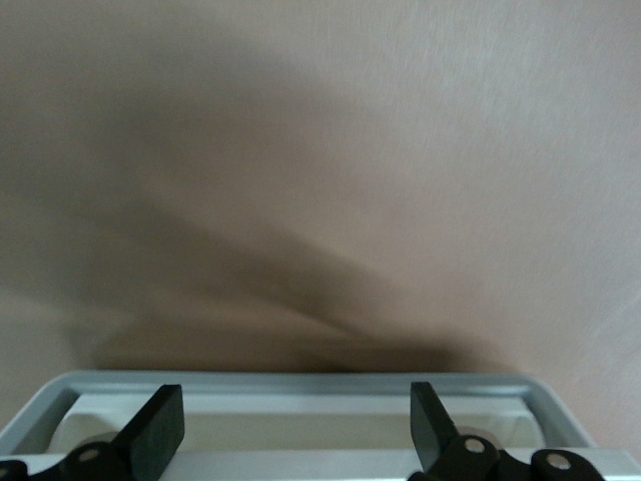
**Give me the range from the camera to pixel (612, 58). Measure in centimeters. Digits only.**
15.6

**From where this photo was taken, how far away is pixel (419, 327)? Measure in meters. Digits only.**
0.214

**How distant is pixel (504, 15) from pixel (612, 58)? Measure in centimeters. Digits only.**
4.9

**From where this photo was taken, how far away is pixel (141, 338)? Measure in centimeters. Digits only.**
22.0

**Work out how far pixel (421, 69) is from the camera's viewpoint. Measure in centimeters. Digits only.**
15.8

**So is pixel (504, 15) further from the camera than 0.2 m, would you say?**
no

